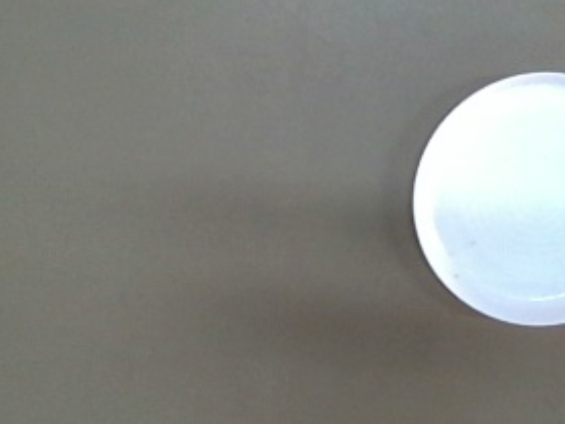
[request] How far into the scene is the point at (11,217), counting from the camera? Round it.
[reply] About 61 centimeters
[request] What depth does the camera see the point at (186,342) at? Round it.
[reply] About 61 centimeters
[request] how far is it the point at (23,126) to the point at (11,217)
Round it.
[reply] About 7 centimeters
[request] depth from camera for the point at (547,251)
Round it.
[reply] About 56 centimeters
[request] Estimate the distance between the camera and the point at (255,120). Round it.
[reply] About 58 centimeters
